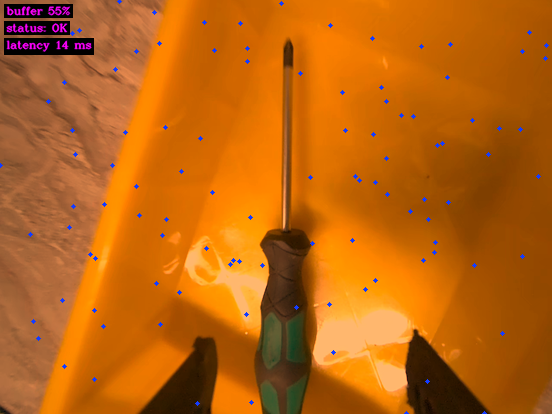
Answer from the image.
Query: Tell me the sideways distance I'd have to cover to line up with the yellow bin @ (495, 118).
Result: right 10.3 cm
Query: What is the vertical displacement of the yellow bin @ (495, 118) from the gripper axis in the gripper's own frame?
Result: up 4.9 cm
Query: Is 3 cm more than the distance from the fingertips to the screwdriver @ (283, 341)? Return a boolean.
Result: false
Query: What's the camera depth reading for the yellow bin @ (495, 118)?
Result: about 16.2 cm
